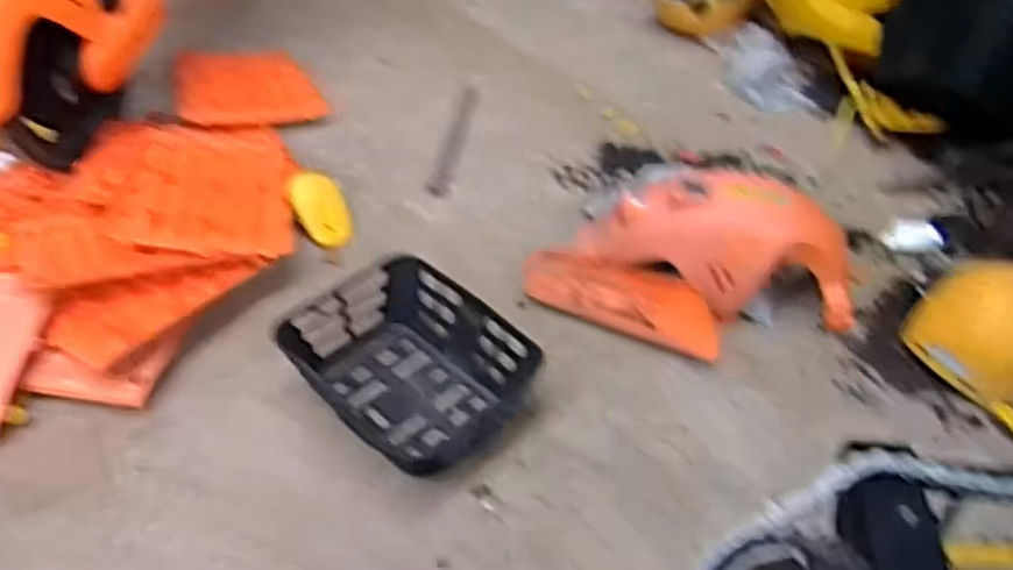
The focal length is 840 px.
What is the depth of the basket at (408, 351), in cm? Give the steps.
Opposite edges: (323, 293), (497, 431)
True size: about 32.3 cm
Apparent size = sqrt((497 - 323)^2 + (431 - 293)^2) = 222 px
Distance from the camera = focal length * true size / apparent size = 840 * 32.3 / 222 = 122.2 cm
